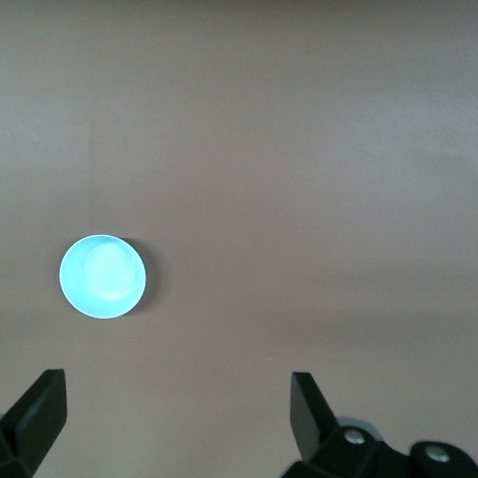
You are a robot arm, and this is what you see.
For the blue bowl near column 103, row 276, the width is 12 cm.
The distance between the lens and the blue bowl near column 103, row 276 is 58 cm.
